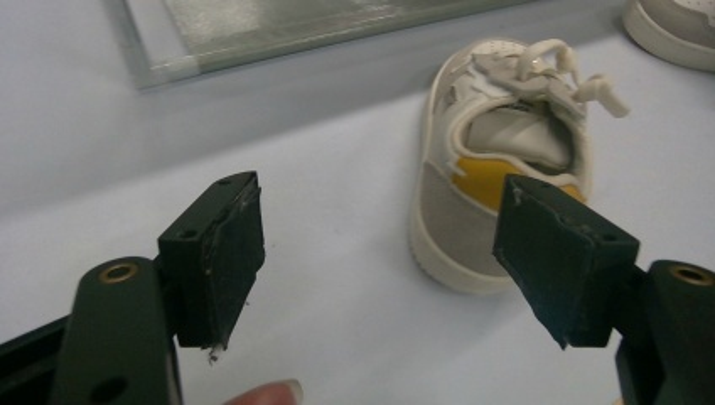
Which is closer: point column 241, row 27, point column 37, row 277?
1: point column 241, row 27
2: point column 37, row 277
2: point column 37, row 277

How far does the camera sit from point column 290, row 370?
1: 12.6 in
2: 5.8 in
2: 5.8 in

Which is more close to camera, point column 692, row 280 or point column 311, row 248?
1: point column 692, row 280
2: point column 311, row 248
1: point column 692, row 280

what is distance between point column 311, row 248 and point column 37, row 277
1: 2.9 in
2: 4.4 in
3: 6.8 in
2: 4.4 in

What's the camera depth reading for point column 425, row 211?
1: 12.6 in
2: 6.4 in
2: 6.4 in

